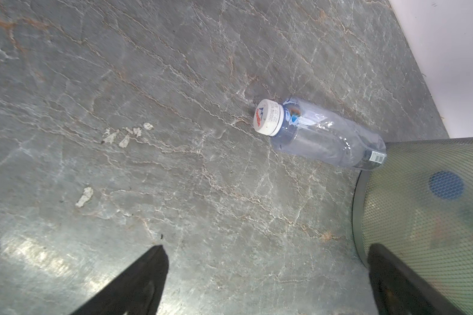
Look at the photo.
In camera coordinates, the white cap has a depth of 18.9cm.
In camera coordinates, the bottle has a depth of 19.8cm.
Side to side, the width of the bottle is about 5.0cm.
